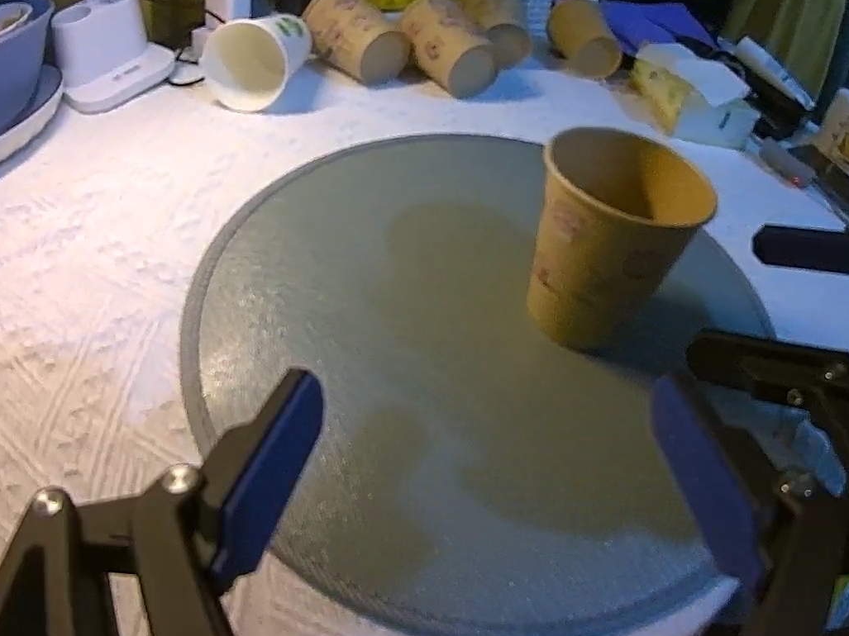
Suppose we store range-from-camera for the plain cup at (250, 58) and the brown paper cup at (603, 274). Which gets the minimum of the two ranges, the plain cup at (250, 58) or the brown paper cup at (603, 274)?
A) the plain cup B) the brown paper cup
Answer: B)
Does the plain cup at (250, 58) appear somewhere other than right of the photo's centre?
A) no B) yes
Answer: B)
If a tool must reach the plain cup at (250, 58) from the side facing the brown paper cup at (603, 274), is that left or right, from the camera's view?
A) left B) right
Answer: B)
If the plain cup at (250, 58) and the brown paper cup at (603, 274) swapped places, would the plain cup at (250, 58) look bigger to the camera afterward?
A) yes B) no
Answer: A)
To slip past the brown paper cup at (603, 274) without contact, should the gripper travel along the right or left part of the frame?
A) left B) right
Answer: A)
